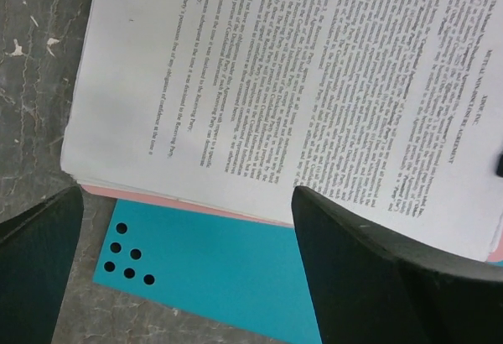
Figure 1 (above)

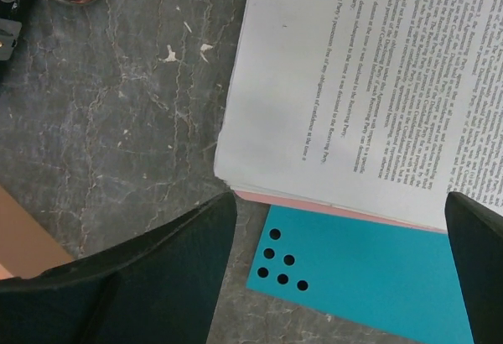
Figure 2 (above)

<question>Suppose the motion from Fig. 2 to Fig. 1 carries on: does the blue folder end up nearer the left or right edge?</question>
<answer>left</answer>
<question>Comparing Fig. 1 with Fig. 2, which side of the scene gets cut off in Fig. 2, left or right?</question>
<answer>right</answer>
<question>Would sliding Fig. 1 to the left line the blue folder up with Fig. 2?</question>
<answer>no</answer>
